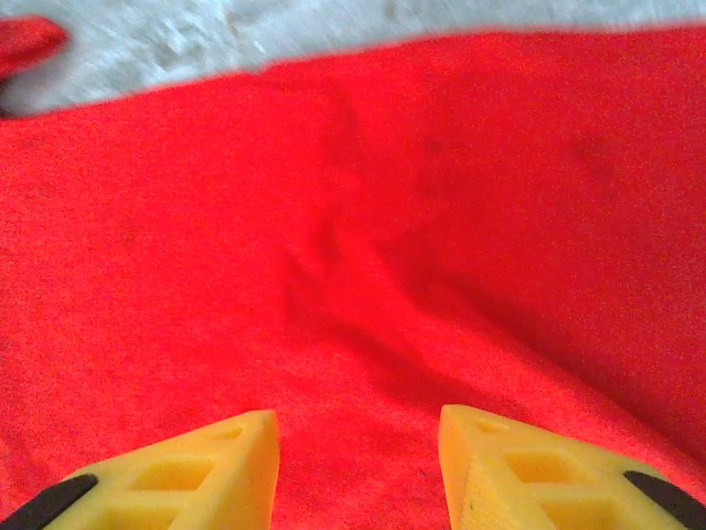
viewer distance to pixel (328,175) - 16 centimeters
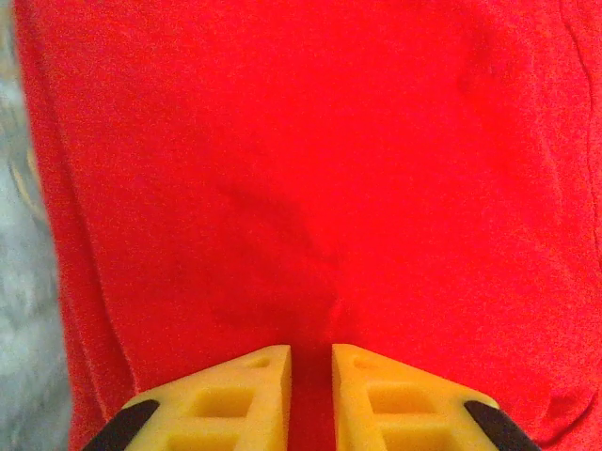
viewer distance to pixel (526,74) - 13 centimeters
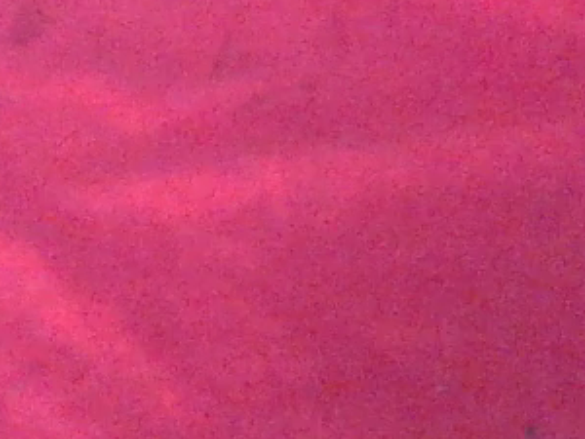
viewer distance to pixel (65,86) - 21 centimeters
